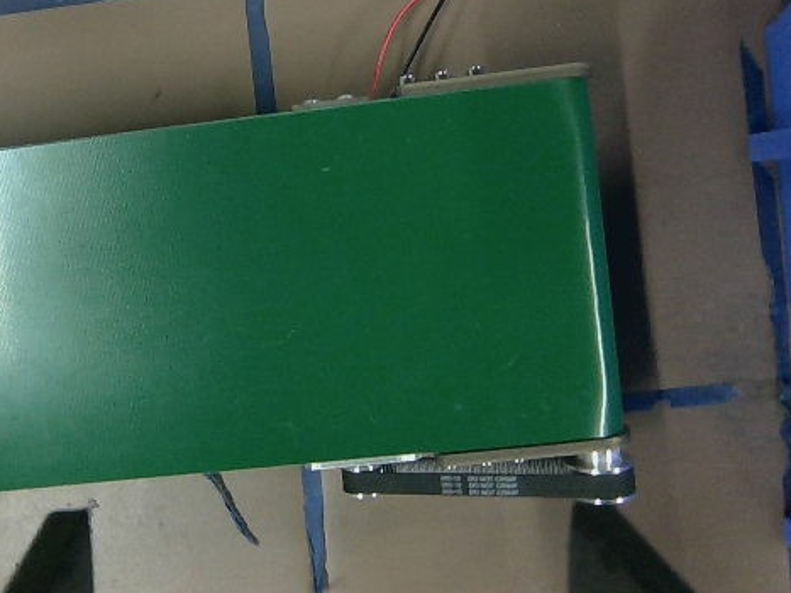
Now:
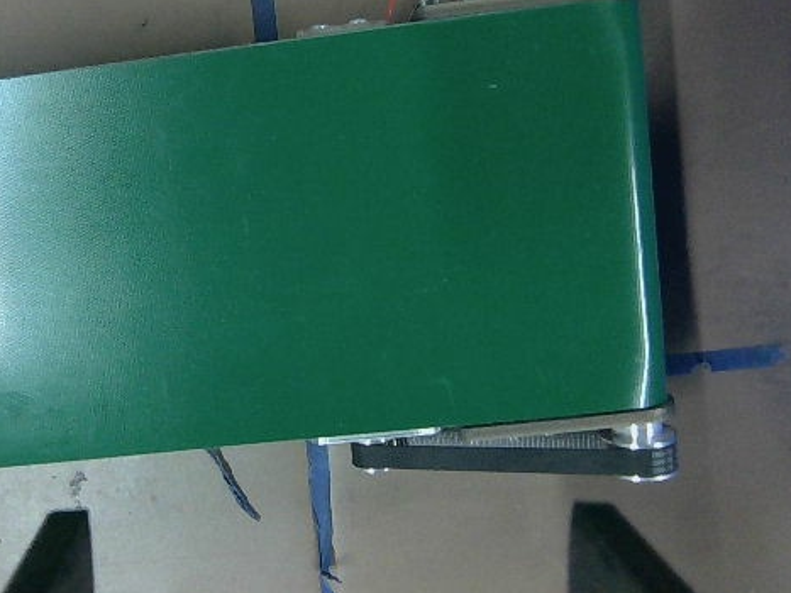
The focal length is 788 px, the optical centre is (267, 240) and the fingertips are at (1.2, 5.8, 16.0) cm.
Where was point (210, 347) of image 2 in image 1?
[208, 382]
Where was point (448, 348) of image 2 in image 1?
[427, 382]
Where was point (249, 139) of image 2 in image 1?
[245, 200]
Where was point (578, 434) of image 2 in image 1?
[545, 461]
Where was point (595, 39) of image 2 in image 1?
[551, 114]
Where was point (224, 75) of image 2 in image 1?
[223, 143]
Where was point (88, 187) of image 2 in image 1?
[91, 243]
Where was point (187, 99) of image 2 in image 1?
[188, 164]
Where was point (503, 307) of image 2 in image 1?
[477, 346]
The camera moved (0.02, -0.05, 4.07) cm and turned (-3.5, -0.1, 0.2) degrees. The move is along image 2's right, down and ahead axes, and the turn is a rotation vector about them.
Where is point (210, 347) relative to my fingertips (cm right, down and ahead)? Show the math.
Same point in image 1: (208, 382)
Lens distortion: small
With the camera's turn undone = (208, 382) rotated by (3.5, 0.1, -0.2) degrees = (210, 333)
Disparity in y = 333 - 347 = -14 px
Pixels from centre = 333 - 240 = 93 px
Depth = (focal length * move down - pixels from centre * move ahead) / disparity = (788 * (-0.05) - 93 * 4.07) / (-14) = (-39.4 - 378.51) / (-14) = -417.91 / (-14) = 29.9 cm
Right of the camera = (x - centre x) * depth / focal length = (210 - 267) * 29.9 / 788 = -2.2 cm
Down from the camera = (y - centre y) * depth / focal length = (347 - 240) * 29.9 / 788 = 4.1 cm
From the fingertips = (right, down, depth) - fingertips = (-2.2, 4.1, 29.9) - (1.2, 5.8, 16.0) = (-3.4, -1.7, 13.9) cm
Between the fingers? no
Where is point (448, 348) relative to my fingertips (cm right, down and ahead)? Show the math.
Same point in image 1: (427, 382)
Lens distortion: small
With the camera's turn undone = (427, 382) rotated by (3.5, 0.1, -0.2) degrees = (427, 332)
Disparity in x = 427 - 448 = -21 px
Pixels from centre = 427 - 267 = 160 px
Depth = (focal length * move right - pixels from centre * move ahead) / disparity = (788 * 0.02 - 160 * 4.07) / (-21) = (15.76 - 651.2) / (-21) = -635.44 / (-21) = 30.3 cm
Right of the camera = (x - centre x) * depth / focal length = (448 - 267) * 30.3 / 788 = 7.0 cm
Down from the camera = (y - centre y) * depth / focal length = (348 - 240) * 30.3 / 788 = 4.2 cm
From the fingertips = (right, down, depth) - fingertips = (7.0, 4.2, 30.3) - (1.2, 5.8, 16.0) = (5.8, -1.6, 14.3) cm
Between the fingers? no
